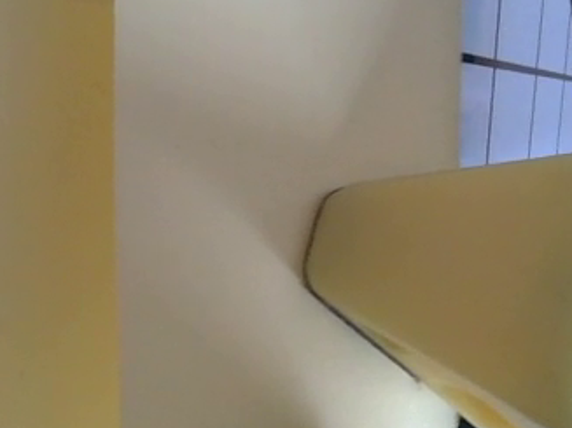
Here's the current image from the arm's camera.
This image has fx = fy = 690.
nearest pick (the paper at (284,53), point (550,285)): Point (550,285)
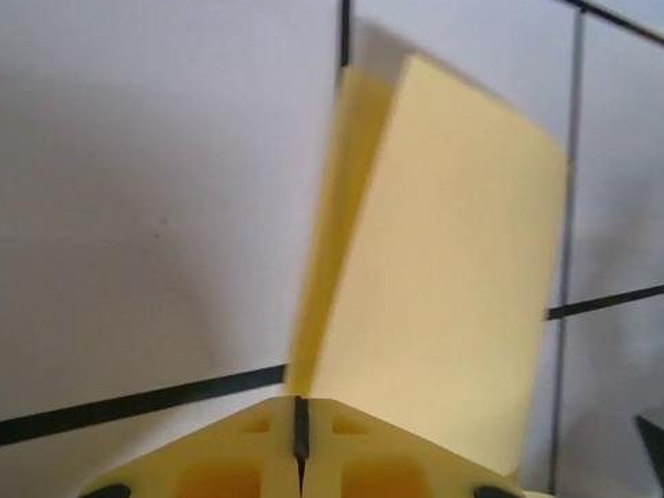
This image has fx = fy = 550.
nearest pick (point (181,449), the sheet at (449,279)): Point (181,449)
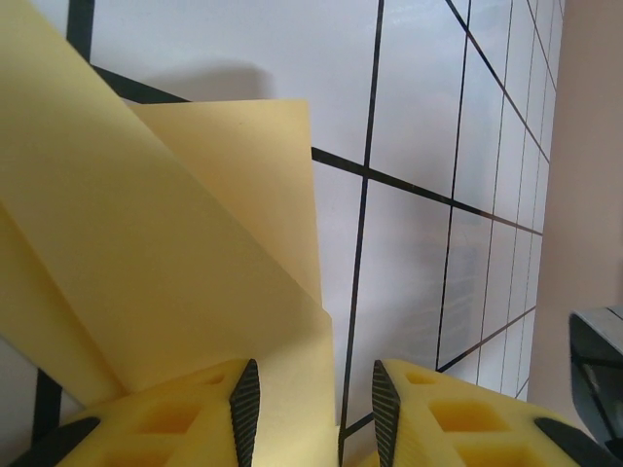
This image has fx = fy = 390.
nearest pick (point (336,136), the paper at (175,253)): The paper at (175,253)
